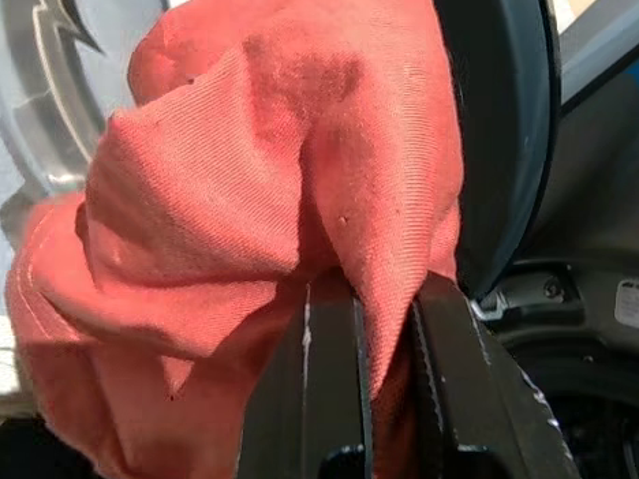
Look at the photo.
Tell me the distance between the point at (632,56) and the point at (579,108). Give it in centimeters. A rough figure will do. 3 centimeters.
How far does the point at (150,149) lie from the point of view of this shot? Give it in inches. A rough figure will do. 4 inches.
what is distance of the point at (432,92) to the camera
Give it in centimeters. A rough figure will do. 10 centimeters.
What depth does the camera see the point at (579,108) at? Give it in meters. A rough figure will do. 0.28 meters.
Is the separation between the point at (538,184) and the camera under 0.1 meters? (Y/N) N.
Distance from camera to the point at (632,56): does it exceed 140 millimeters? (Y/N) Y.
